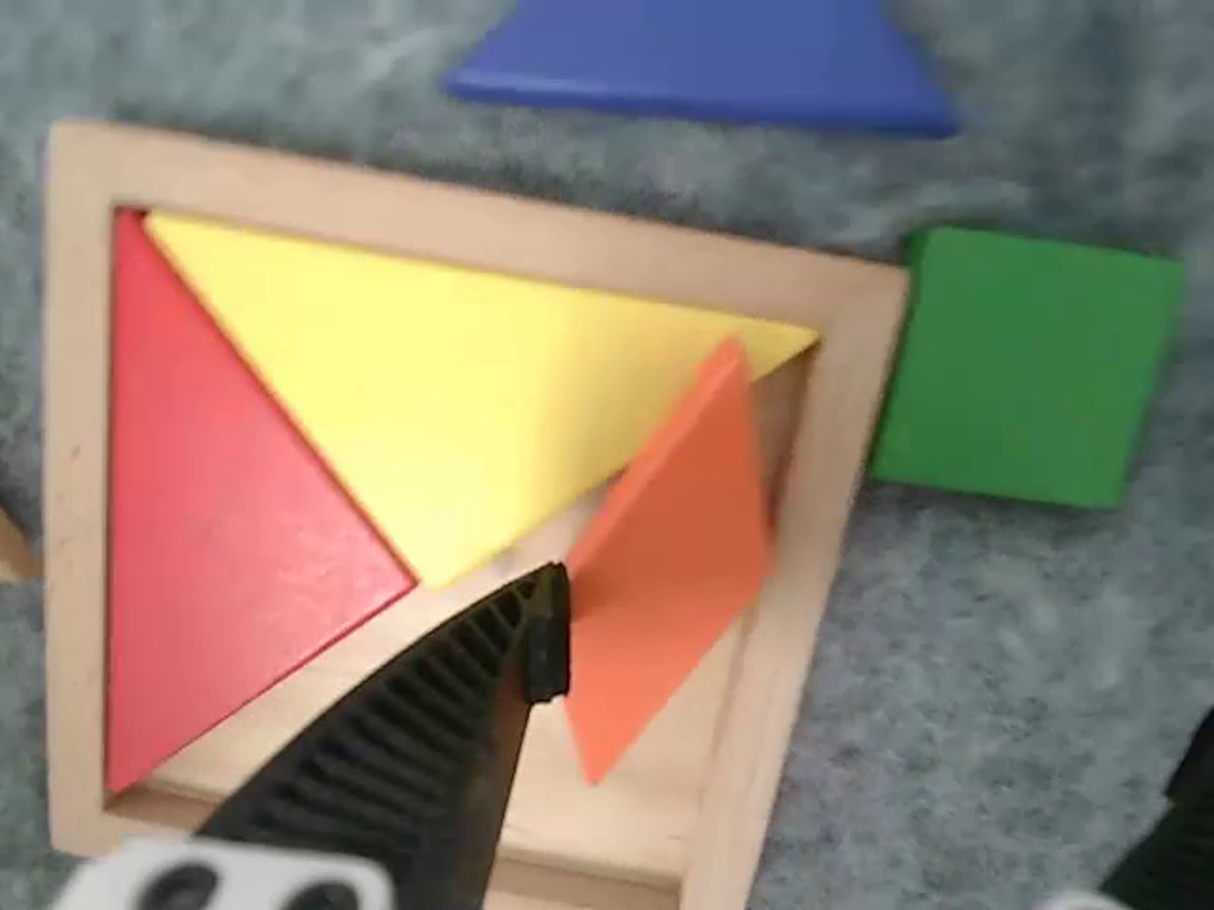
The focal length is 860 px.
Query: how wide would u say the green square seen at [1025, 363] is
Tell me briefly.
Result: 3.6cm, roughly.
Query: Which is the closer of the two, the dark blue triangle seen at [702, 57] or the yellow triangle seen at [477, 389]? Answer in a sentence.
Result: The dark blue triangle is in front.
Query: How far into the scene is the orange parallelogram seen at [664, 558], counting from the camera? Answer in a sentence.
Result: The depth is 13.4cm.
